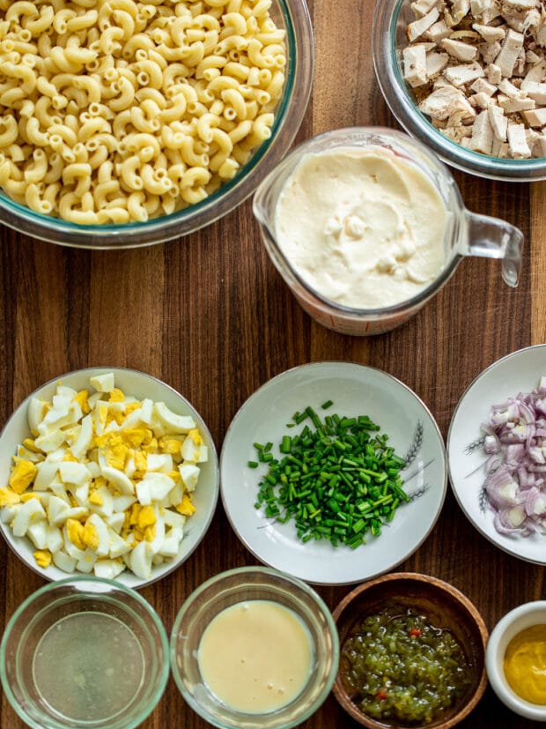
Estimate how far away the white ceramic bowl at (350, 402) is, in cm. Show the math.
Endpoints: (219, 473), (447, 473)
Real span ≈ 13.5 cm
Span in pixels = 447 - 219 = 228 px
Focal length ≈ 1580 px
Depth = focal length × real span / span in pixels = 1580 × 13.5 / 228 = 93.6 cm
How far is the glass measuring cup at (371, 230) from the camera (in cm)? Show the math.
Endpoints: (260, 236), (523, 236)
Real span ≈ 14.6 cm
Span in pixels = 523 - 260 = 263 px
Depth = focal length × real span / span in pixels = 1580 × 14.6 / 263 = 87.7 cm
